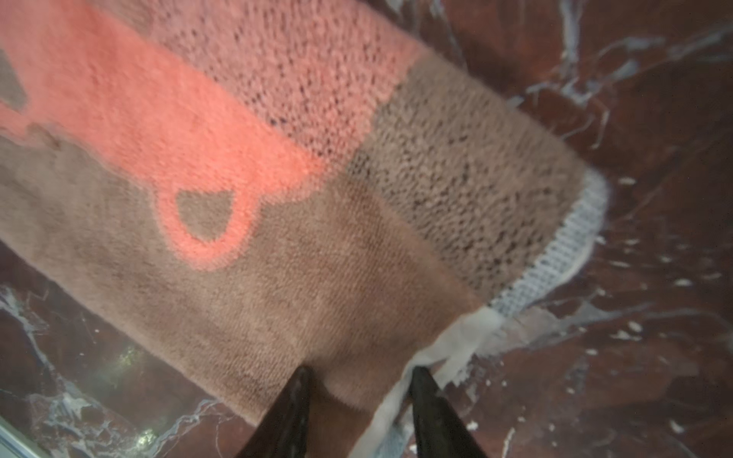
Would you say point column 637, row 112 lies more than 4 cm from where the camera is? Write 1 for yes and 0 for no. 1
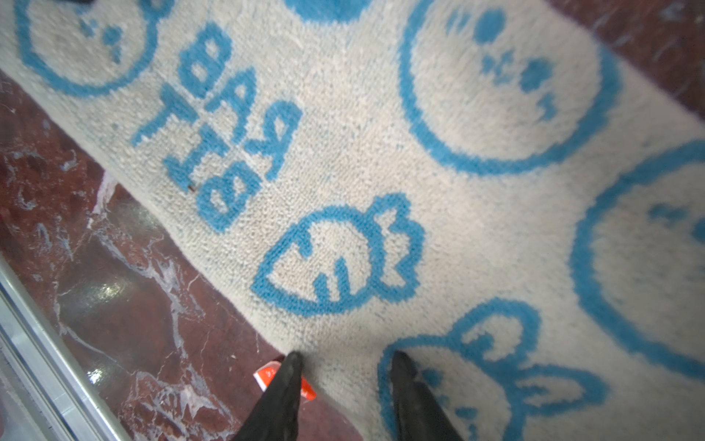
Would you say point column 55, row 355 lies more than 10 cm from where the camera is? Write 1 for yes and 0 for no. 1
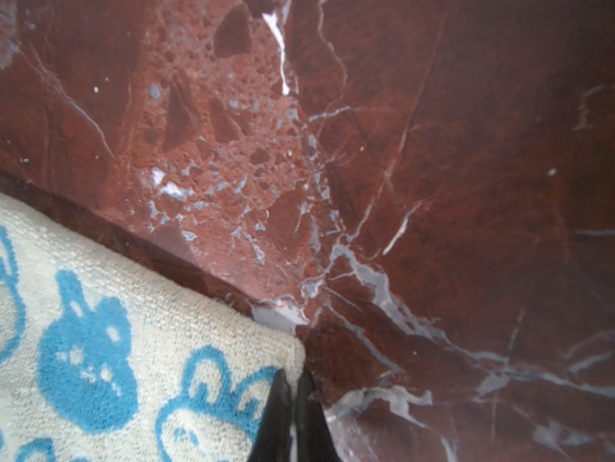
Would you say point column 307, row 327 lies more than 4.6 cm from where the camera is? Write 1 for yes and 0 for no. 1
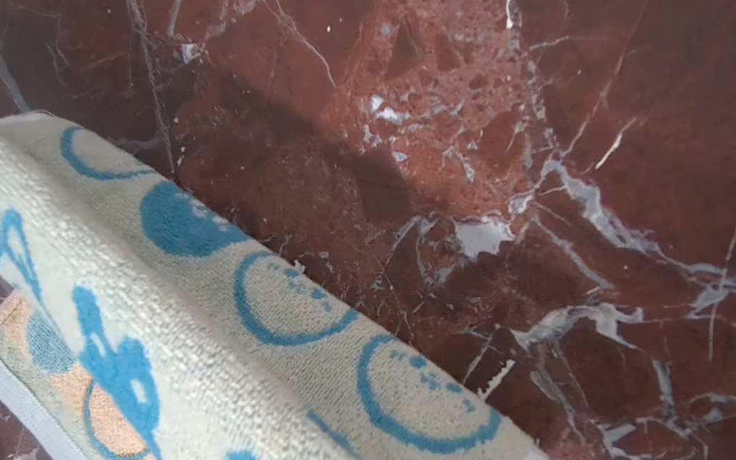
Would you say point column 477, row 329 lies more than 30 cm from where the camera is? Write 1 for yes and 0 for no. 0
